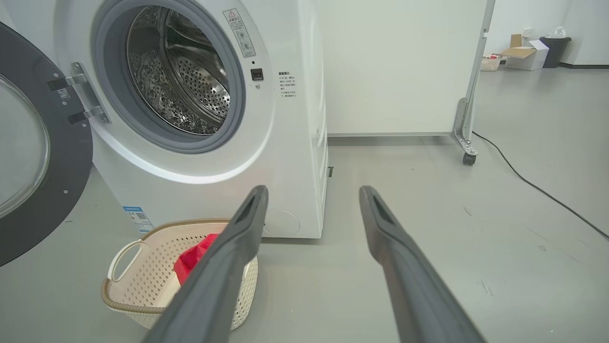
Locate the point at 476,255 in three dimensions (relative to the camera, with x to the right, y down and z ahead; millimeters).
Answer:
(446, 168, 592)

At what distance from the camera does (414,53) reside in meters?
0.897

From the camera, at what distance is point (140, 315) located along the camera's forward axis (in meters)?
0.437

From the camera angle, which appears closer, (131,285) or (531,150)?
(131,285)

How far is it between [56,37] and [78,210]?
79.1cm

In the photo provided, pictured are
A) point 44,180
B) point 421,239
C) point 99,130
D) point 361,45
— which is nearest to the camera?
point 44,180

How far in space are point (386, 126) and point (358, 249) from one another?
0.668 metres

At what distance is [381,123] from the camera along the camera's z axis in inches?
42.29

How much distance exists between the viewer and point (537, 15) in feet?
7.259

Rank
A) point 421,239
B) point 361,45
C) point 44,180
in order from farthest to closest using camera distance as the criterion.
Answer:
point 361,45
point 421,239
point 44,180

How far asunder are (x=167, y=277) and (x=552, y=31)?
3894mm

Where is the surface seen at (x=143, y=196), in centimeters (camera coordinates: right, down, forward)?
(-44.8, 1.8, 64.3)

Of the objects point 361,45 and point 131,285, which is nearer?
point 131,285

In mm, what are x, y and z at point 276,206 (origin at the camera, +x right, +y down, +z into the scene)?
(-72, 40, 605)

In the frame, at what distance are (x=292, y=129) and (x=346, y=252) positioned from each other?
0.373 meters

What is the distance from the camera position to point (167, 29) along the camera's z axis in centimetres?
76.0

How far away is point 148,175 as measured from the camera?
592 mm

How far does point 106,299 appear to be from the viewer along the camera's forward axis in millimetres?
412

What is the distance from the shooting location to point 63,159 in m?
0.458

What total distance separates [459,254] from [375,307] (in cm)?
27.9

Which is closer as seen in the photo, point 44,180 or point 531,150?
point 44,180

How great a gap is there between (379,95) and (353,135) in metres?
0.211

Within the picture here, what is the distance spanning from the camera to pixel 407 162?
1.009m
